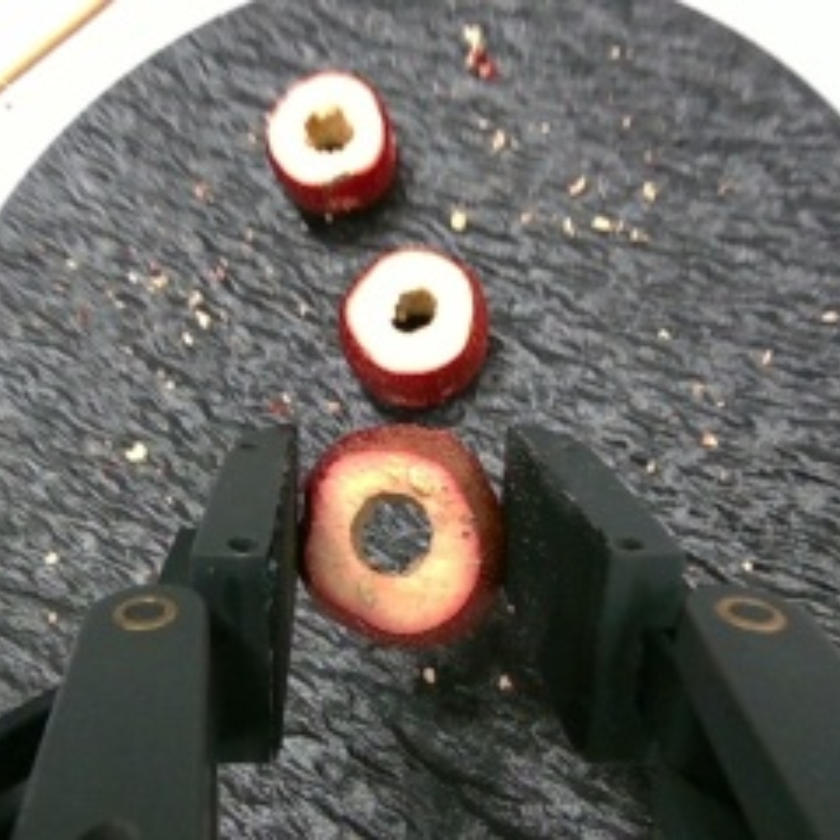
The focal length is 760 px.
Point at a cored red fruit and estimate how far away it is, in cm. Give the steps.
Pixel: (414, 607)
Endpoints: (398, 641), (409, 428)
Size in pixels = √((409 − 398)² + (641 − 428)²) = 213 px
True size ≈ 2.8 cm
Depth = focal length × true size ÷ size in pixels = 760 × 2.8 ÷ 213 = 10.0 cm
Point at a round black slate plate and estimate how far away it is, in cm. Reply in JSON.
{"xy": [722, 334], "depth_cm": 15.0}
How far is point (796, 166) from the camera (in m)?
0.150
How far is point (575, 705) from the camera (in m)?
0.079
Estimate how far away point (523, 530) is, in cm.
9.4
